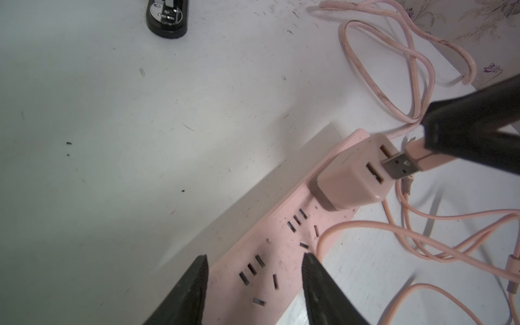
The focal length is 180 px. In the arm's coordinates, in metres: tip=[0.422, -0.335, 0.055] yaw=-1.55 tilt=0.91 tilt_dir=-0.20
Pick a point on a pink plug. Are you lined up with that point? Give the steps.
Pink plug: pixel (400, 168)
Spot straight below the gripper: (250, 260)
Error right in the image ≈ 0.073 m
Error up in the image ≈ 0.044 m
Image right, in the arm's axes = (cos(yaw), sin(yaw)) = (cos(-1.55), sin(-1.55)) = (0.021, -1.000)
Image up, in the arm's axes = (-sin(yaw), cos(yaw)) = (1.000, 0.021)
Move = error right × image right + error up × image up = 0.073 × (0.021, -1.000) + 0.044 × (1.000, 0.021) = (0.046, -0.072) m
Target = tip + move = (0.422, -0.335) + (0.046, -0.072) = (0.468, -0.407) m
Length of the move = √(0.046² + (-0.072)²) = 0.085 m
Lined up (within 0.02 m)? 0.085 ≥ 0.02, so no
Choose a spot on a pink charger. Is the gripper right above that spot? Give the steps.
Pink charger: pixel (348, 179)
Spot straight below the gripper: (250, 260)
Error right in the image ≈ 0.048 m
Error up in the image ≈ 0.039 m
Image right, in the arm's axes = (cos(yaw), sin(yaw)) = (cos(-1.55), sin(-1.55)) = (0.021, -1.000)
Image up, in the arm's axes = (-sin(yaw), cos(yaw)) = (1.000, 0.021)
Move = error right × image right + error up × image up = 0.048 × (0.021, -1.000) + 0.039 × (1.000, 0.021) = (0.040, -0.047) m
Target = tip + move = (0.422, -0.335) + (0.040, -0.047) = (0.462, -0.382) m
Length of the move = √(0.040² + (-0.047)²) = 0.062 m
Lined up (within 0.02 m)? 0.062 ≥ 0.02, so no
